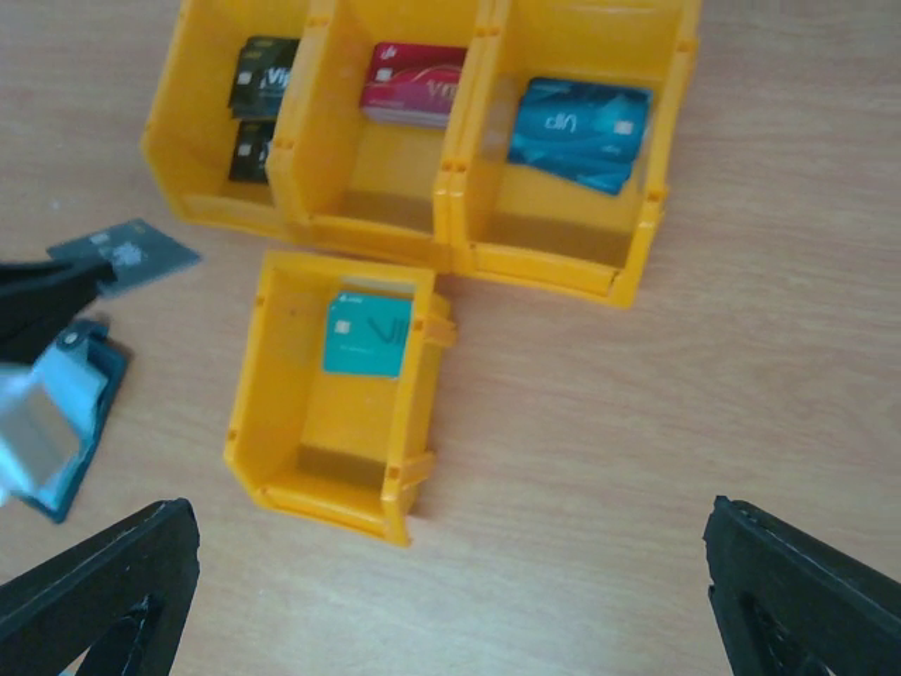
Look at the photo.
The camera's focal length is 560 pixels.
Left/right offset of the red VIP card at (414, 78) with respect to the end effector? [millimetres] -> Around 28 millimetres to the left.
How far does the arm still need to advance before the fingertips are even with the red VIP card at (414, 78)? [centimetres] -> Approx. 38 centimetres.
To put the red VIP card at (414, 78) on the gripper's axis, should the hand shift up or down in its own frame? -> The gripper should go up.
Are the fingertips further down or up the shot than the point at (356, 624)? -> The fingertips are further up in the shot.
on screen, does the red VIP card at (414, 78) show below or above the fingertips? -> The red VIP card at (414, 78) appears above the fingertips in the camera image.
